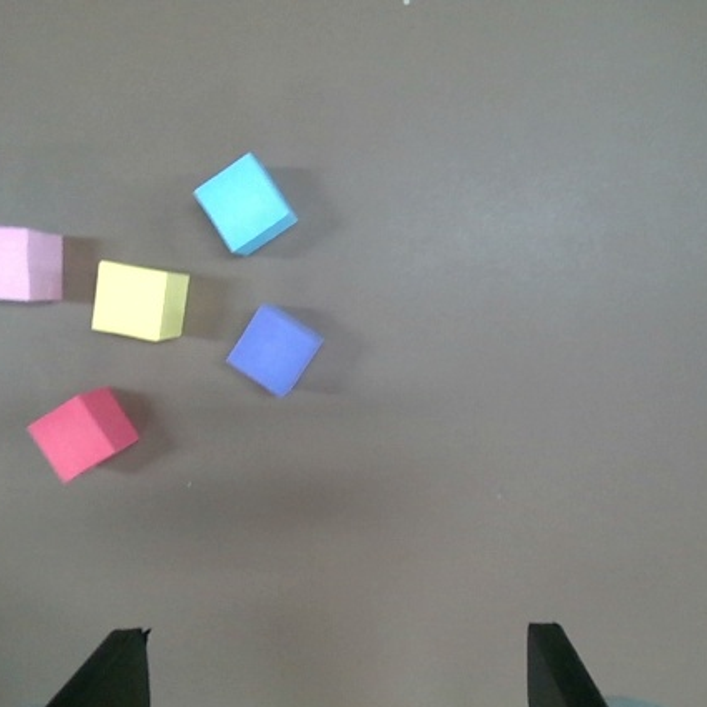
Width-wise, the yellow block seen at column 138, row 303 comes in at 3.0 inches.
